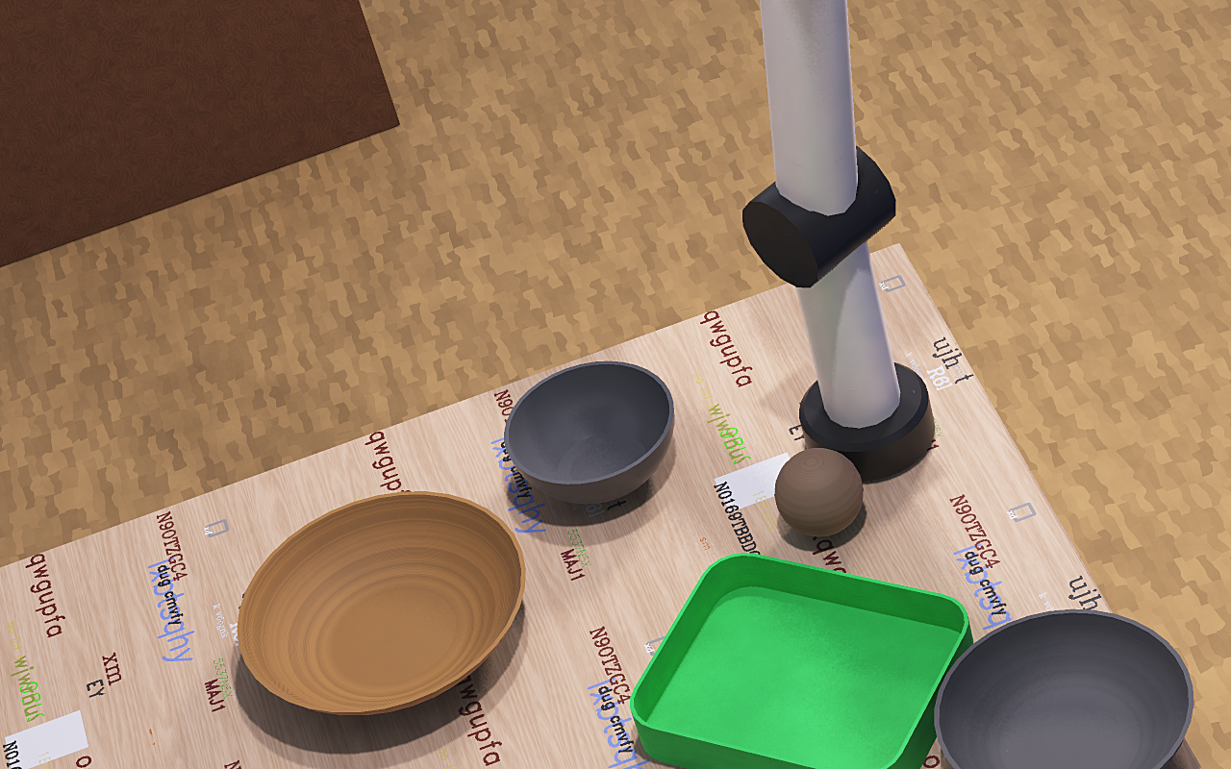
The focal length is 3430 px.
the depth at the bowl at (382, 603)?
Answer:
The z-distance from the camera to the bowl at (382, 603) is 224 cm.
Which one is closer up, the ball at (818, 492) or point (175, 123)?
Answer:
Between the ball at (818, 492) and point (175, 123), the one that comes first in depth is the ball at (818, 492).
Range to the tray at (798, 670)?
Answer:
Along the camera's viewing axis, the tray at (798, 670) is 212 cm out.
